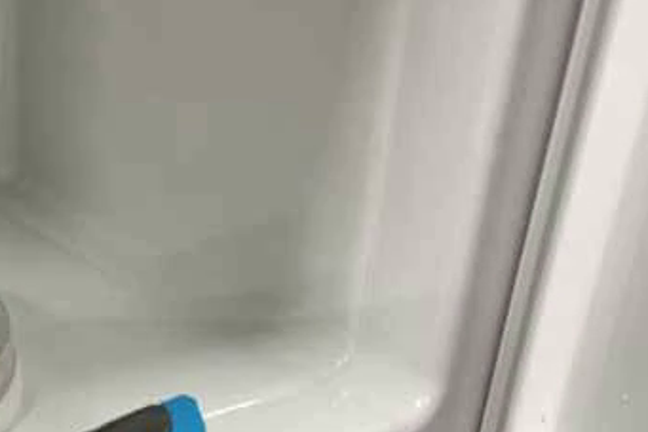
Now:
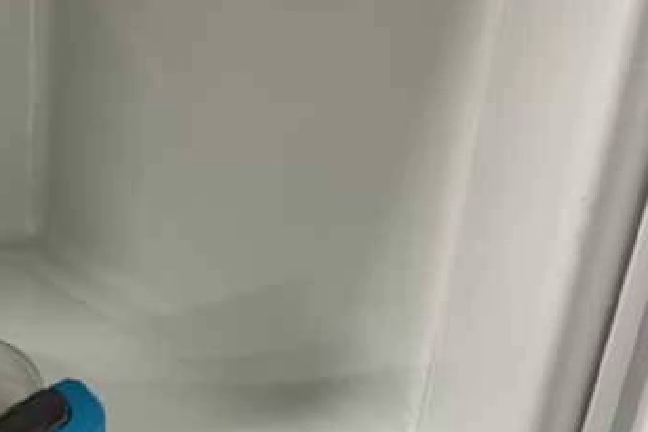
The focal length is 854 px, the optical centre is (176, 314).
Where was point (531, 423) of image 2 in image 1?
[452, 336]
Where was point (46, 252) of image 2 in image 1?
[20, 195]
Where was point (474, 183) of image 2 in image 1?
[399, 117]
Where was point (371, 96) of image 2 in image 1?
[308, 36]
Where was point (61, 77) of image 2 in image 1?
[27, 23]
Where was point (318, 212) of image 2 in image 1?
[265, 148]
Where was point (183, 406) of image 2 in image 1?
[146, 335]
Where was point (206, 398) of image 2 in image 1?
[168, 327]
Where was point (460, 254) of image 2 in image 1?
[389, 183]
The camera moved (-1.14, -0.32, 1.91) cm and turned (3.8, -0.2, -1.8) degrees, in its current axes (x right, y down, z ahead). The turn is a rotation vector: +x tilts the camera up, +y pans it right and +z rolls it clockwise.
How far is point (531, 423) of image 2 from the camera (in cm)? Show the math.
Match in image 1: (452, 336)
Lens distortion: small
Without the rotation = (452, 336) rotated by (-3.8, 0.2, 1.8) degrees = (455, 402)
Parallax in x = 455 - 531 = -76 px
Pixels from centre = 455 - 176 = 279 px
Depth = (focal length * move right - pixels from centre * move ahead) / parallax = (854 * (-1.14) - 279 * 1.91) / (-76) = (-973.56 - 532.89) / (-76) = -1506.45 / (-76) = 19.8 cm
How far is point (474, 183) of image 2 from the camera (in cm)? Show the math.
Match in image 1: (399, 117)
Lens distortion: small
Without the rotation = (399, 117) rotated by (-3.8, 0.2, 1.8) degrees = (404, 183)
Parallax in x = 404 - 474 = -70 px
Pixels from centre = 404 - 176 = 228 px
Depth = (focal length * move right - pixels from centre * move ahead) / parallax = (854 * (-1.14) - 228 * 1.91) / (-70) = (-973.56 - 435.48) / (-70) = -1409.04 / (-70) = 20.1 cm
